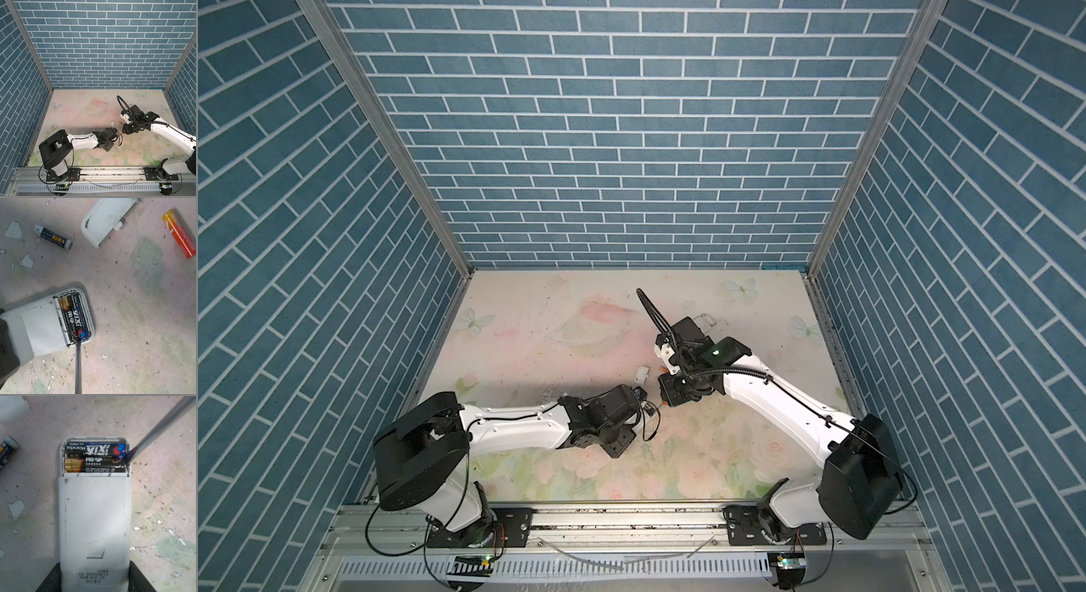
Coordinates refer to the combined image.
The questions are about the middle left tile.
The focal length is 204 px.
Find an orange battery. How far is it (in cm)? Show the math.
Pixel: (180, 233)
Endpoints: (167, 212), (194, 255)
Apparent span = sqrt((194 - 167)**2 + (255 - 212)**2) = 51 px
Actual span ~ 4.3 cm
Distance = focal length * actual span / apparent span = 204 * 4.3 / 51 = 17.2 cm
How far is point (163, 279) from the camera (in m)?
0.19
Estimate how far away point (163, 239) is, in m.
0.19
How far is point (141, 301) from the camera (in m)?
0.20
